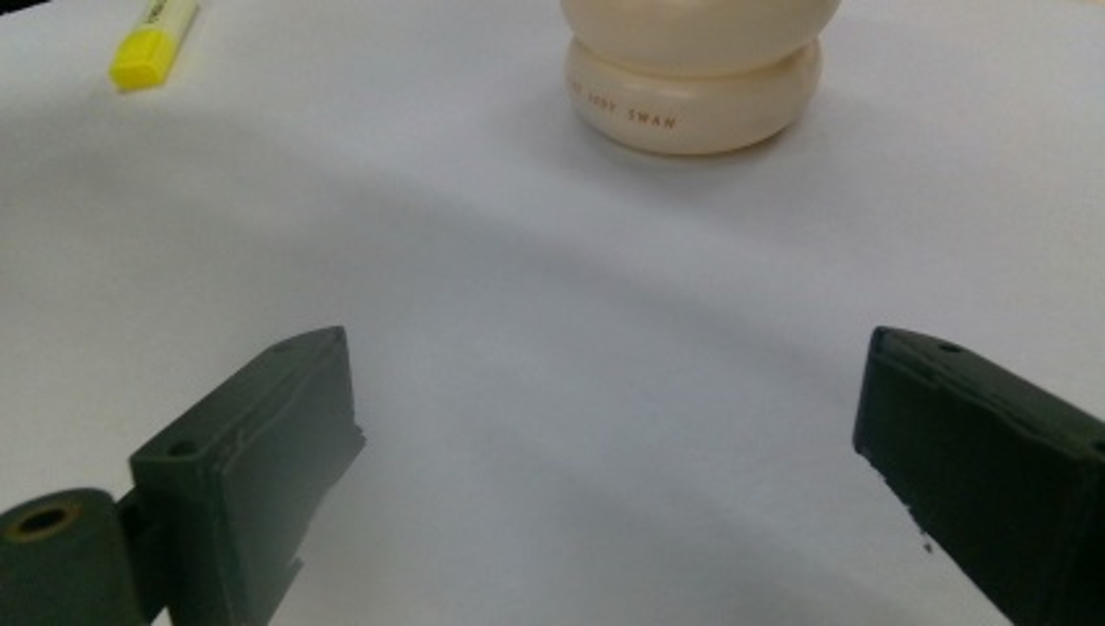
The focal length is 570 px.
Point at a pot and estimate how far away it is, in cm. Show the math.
Pixel: (691, 79)
Edge pixels: (566, 78), (817, 78)
Size in the image = 817 − 566 = 251 px
True size ≈ 9.5 cm
Depth = focal length × true size ÷ size in the image = 570 × 9.5 ÷ 251 = 21.6 cm
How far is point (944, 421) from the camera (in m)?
0.074
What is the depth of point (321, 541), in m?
0.136
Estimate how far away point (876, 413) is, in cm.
8.7
